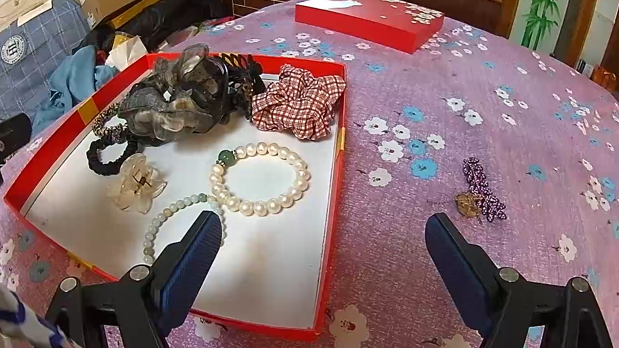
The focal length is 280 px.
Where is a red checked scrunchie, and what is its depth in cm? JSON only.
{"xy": [298, 100], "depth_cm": 23.2}
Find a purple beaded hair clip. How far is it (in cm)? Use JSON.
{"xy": [482, 190], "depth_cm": 20.9}
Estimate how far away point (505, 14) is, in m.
0.65
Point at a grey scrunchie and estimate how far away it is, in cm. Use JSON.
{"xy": [177, 100], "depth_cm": 18.9}
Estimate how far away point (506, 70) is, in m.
0.42
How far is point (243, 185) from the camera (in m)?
0.20
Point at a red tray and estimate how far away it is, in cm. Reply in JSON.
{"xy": [336, 187], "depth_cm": 18.7}
